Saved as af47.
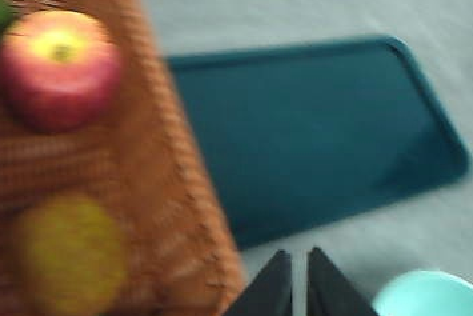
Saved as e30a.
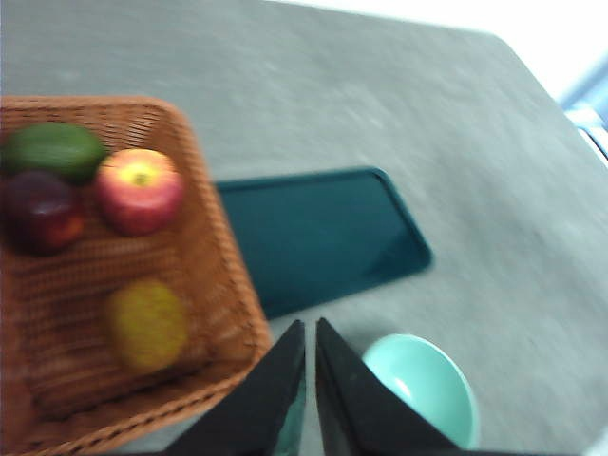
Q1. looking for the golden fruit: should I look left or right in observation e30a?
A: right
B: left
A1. B

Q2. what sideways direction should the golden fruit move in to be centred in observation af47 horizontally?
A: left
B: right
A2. B

